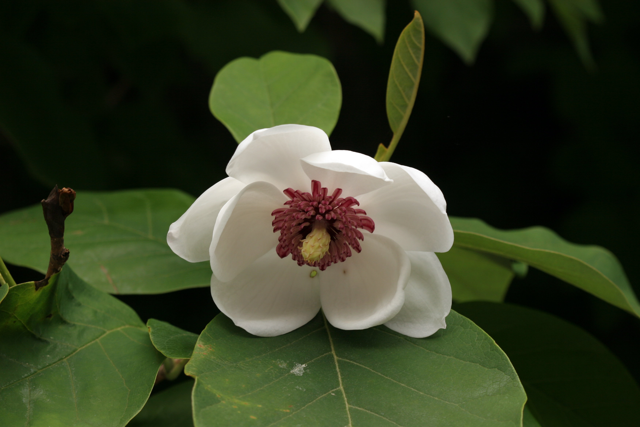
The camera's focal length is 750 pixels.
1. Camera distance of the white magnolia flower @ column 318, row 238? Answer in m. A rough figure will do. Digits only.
0.24
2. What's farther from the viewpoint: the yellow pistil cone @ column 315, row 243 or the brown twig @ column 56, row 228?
yellow pistil cone
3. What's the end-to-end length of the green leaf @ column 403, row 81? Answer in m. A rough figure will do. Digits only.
0.05
